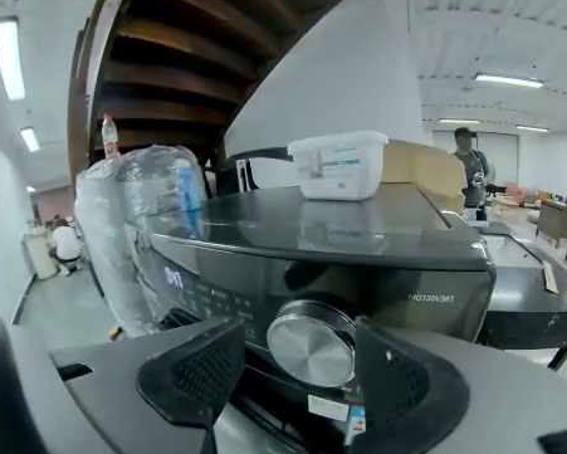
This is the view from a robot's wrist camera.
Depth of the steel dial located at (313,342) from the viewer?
96 millimetres.

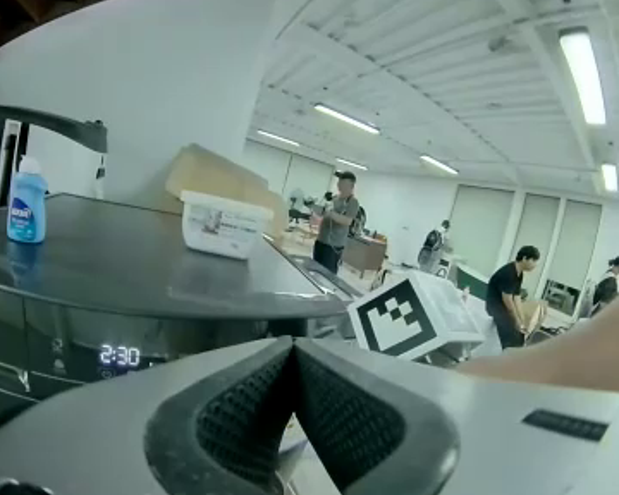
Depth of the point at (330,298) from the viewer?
390 millimetres.

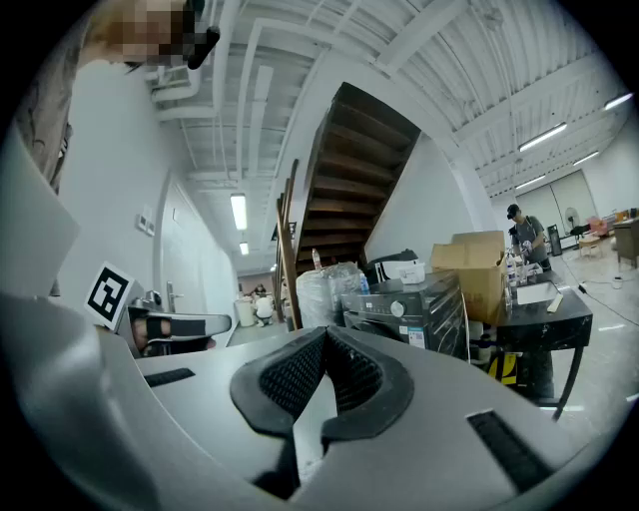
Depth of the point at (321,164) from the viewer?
1365 millimetres.

